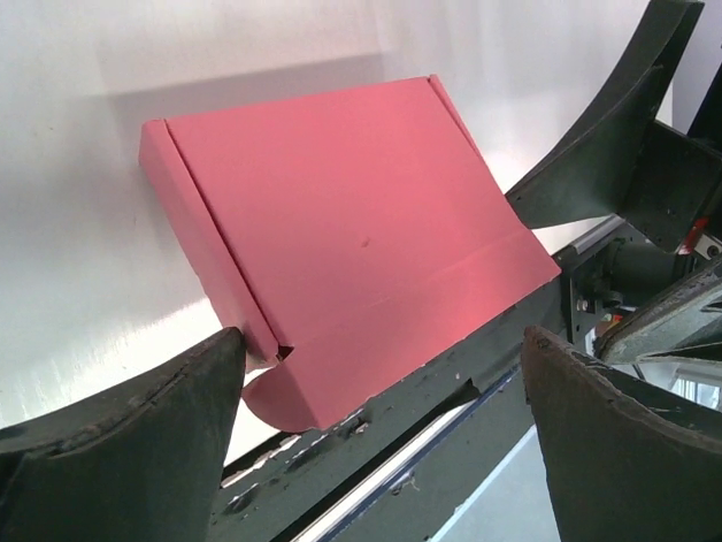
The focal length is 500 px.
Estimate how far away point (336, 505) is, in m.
0.24
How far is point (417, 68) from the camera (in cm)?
26.1
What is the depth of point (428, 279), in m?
0.17
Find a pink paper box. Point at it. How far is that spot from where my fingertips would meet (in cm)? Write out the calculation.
Where the fingertips would meet: pixel (382, 337), depth ≈ 14.9 cm
Pink paper box: pixel (359, 246), depth ≈ 15.9 cm
Ahead = object depth − fingertip depth = 15.9 − 14.9 = 1.0 cm
Right of the fingertips ≈ -0.8 cm
Down from the fingertips ≈ -2.8 cm
Distance = √(ahead² + right² + down²) = √(1.0² + (-0.8)² + (-2.8)²) = 3.1 cm
